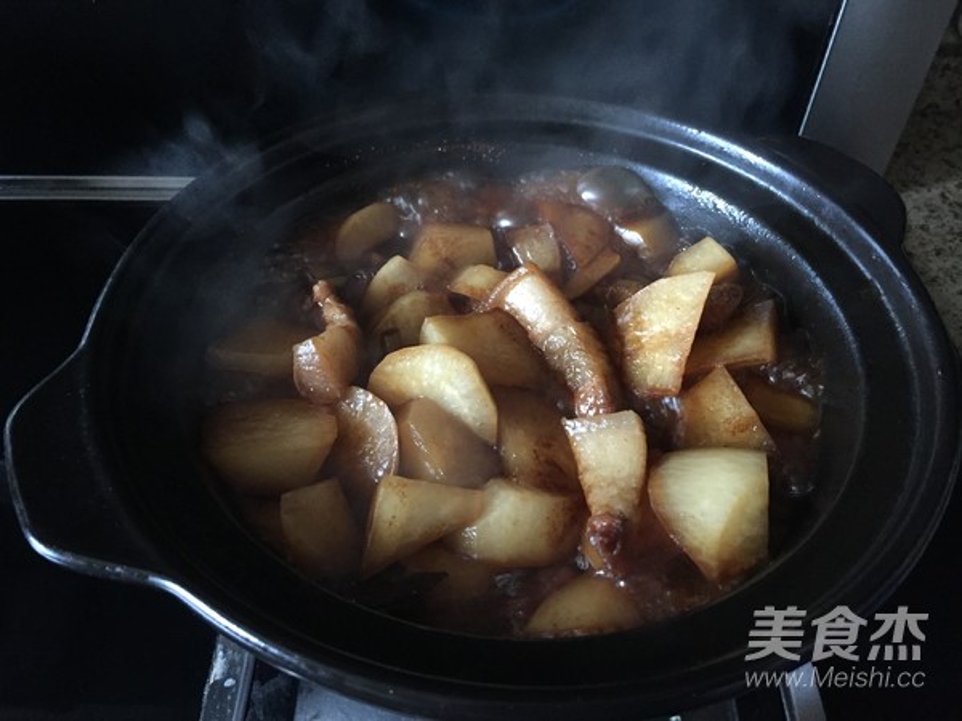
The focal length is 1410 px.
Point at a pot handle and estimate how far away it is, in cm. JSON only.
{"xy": [847, 185], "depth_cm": 46.7}
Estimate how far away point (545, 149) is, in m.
0.512
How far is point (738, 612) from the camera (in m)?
0.372
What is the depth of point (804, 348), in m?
0.451
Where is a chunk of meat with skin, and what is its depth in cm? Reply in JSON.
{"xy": [561, 338], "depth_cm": 44.4}
